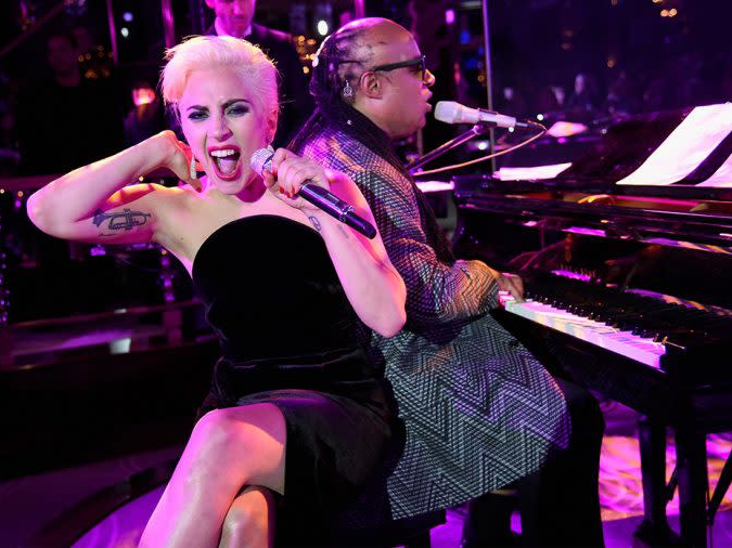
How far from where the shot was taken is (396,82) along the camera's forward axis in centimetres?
243

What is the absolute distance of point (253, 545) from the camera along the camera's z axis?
64.9 inches

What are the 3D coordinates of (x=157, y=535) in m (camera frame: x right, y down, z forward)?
(-0.40, 0.50, 1.63)

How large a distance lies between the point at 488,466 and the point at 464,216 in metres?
1.45

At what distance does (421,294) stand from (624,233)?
68 cm

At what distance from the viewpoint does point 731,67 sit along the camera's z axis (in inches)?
255

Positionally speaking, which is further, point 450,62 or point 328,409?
point 450,62

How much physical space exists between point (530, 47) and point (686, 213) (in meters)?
4.43

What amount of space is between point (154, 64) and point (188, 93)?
14.9 feet

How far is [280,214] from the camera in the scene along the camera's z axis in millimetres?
2058

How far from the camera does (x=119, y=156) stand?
2.09m

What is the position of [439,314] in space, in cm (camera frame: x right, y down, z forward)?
(19, 10, 216)

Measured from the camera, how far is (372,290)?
6.08 feet

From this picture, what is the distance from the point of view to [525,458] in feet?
6.75

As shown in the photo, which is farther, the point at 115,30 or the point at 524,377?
the point at 115,30

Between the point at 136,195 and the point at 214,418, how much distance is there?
72cm

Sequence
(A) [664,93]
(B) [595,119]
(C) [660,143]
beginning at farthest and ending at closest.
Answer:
(A) [664,93] → (B) [595,119] → (C) [660,143]

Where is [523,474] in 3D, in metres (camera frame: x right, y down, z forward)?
(0.38, 0.48, 2.05)

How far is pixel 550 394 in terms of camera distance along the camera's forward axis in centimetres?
209

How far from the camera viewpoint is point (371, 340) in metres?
2.22

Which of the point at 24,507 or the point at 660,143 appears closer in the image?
the point at 660,143

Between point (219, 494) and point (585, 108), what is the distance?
5.39m

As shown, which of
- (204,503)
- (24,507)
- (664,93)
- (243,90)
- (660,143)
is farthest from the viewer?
(664,93)
